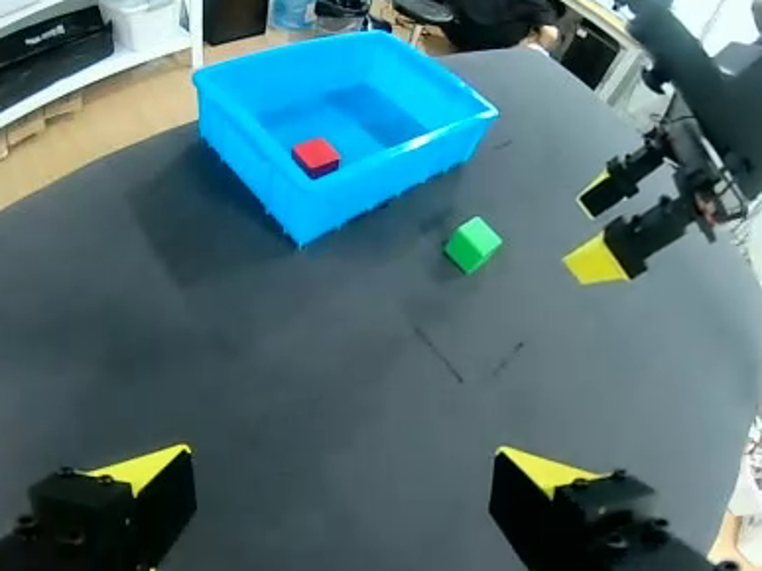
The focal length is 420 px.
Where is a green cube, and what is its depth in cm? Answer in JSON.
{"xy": [473, 243], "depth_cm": 30.8}
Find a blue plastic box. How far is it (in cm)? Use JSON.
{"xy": [398, 117], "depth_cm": 41.1}
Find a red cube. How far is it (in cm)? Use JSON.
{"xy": [316, 156], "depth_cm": 31.4}
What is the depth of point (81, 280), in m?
0.26
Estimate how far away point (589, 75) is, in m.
1.88
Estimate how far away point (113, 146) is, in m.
1.27
